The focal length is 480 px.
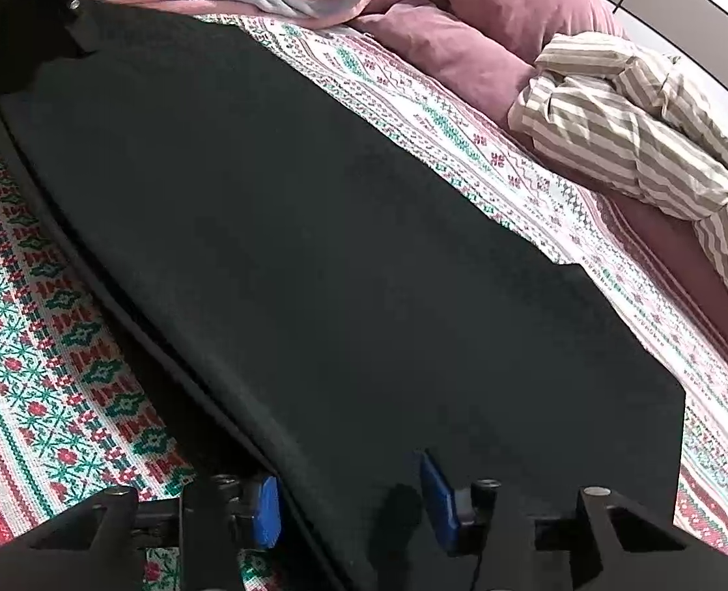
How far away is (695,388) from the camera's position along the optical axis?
347 millimetres

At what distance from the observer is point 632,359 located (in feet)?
0.960

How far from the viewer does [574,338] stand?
27.5 centimetres

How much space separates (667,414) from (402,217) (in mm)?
216

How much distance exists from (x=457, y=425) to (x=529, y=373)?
2.78 inches

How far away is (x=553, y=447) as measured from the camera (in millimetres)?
200

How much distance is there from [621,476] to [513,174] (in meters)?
0.339

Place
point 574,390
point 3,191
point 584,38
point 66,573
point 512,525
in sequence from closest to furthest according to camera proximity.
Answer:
point 66,573 → point 512,525 → point 3,191 → point 574,390 → point 584,38

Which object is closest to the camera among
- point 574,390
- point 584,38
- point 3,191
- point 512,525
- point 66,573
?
point 66,573

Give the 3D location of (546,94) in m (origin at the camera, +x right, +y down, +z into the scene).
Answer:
(0.221, -0.252, 0.529)

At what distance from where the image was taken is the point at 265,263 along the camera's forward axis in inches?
7.83

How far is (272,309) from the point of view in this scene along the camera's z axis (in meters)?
0.178

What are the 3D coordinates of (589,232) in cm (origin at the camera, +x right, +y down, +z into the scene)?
(23.8, -7.2, 47.1)

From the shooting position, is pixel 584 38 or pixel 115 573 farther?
pixel 584 38

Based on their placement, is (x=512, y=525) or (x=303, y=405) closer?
(x=512, y=525)

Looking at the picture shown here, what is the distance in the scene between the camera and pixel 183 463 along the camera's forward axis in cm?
14.1

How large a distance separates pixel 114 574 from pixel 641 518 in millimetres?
91

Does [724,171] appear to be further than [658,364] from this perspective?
Yes

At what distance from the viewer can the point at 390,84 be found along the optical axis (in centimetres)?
51.8

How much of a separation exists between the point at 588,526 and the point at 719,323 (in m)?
0.549

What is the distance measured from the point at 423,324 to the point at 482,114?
1.511 feet

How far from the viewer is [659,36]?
1.509 meters

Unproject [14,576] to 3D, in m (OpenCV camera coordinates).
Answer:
(-0.052, 0.039, 0.048)
